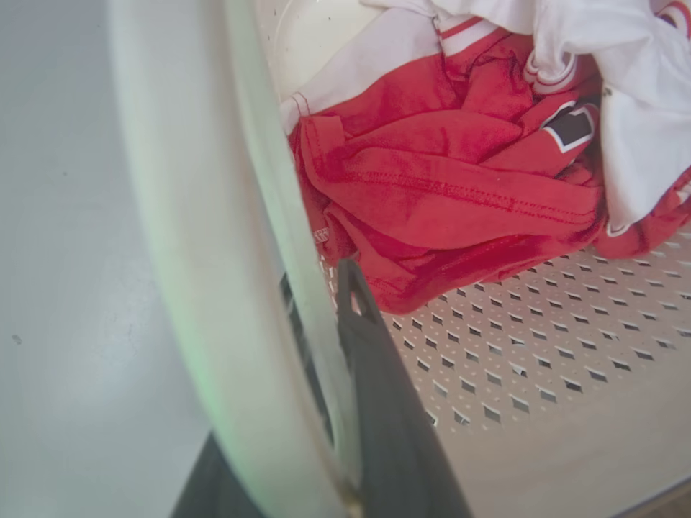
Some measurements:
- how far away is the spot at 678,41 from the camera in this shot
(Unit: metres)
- The camera sees the spot at 678,41 at a depth of 0.167 m.
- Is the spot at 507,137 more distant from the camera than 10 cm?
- yes
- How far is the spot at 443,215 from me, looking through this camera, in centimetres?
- The depth of the spot at 443,215 is 19.2 cm.
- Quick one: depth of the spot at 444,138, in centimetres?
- The camera is separated from the spot at 444,138 by 19.6 cm.
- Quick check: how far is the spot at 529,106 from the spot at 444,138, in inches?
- The real-world distance between the spot at 529,106 and the spot at 444,138 is approximately 2.0 in.
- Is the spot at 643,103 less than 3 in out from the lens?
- no
